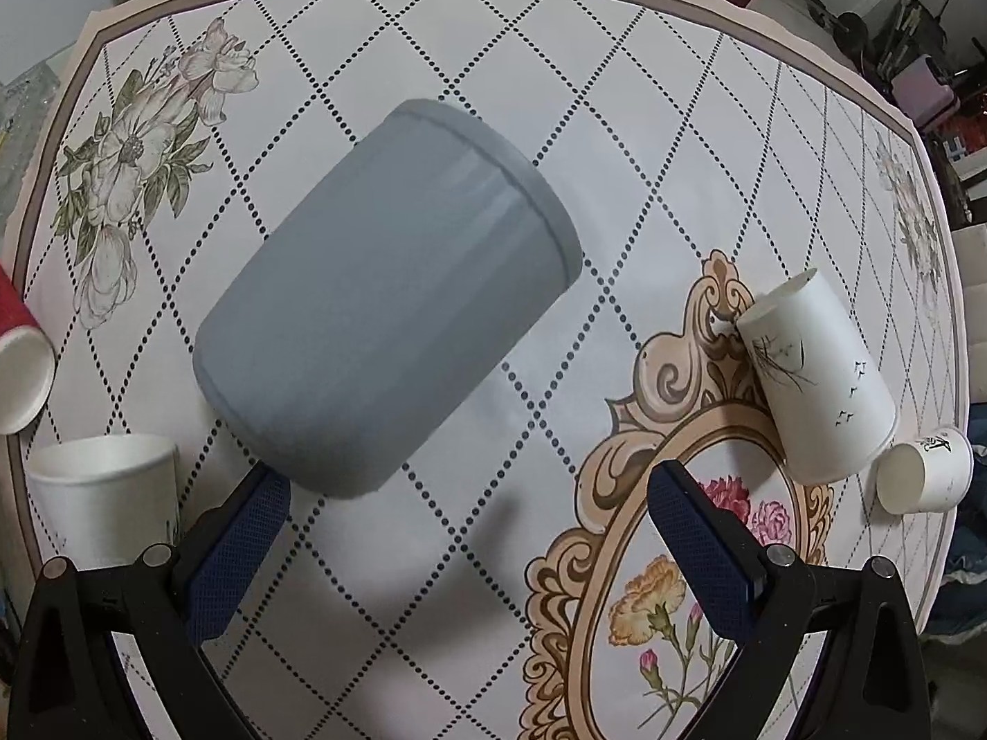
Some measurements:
Q1. What's the z-distance of the grey cup from the camera, in centimeters?
A1. 9.9 cm.

Q2. What's the grasp width for the grey cup, in centimeters?
A2. 7.2 cm.

